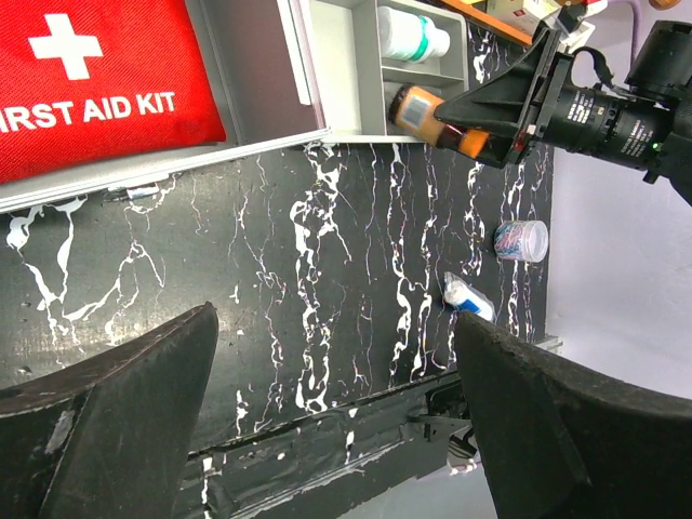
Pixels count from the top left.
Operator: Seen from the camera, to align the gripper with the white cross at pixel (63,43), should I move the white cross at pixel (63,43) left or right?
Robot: Right
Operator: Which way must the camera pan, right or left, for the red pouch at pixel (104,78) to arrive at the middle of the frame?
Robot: Left
